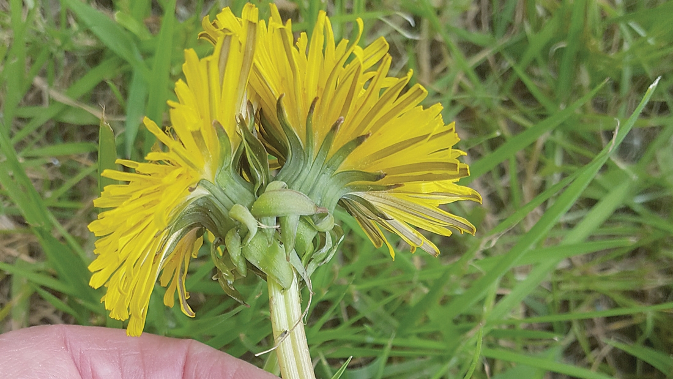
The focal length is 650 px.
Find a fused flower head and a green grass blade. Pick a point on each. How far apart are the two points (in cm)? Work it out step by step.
Fused flower head: at (309, 152), depth ≈ 8.2 cm
Green grass blade: at (545, 218), depth ≈ 11.1 cm
Difference in the image plane ≈ 4.0 cm
Depth difference = 11.1 − 8.2 = 2.9 cm
Distance = √(difference in the image plane² + depth difference²) = √(4.0² + 2.9²) = 4.9 cm
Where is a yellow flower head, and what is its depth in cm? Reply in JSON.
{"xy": [357, 131], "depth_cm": 8.1}
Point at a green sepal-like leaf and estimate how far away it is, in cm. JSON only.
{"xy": [255, 155], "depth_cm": 8.0}
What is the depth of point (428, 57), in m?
0.141
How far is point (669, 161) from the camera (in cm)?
14.2
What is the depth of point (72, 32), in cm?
12.2
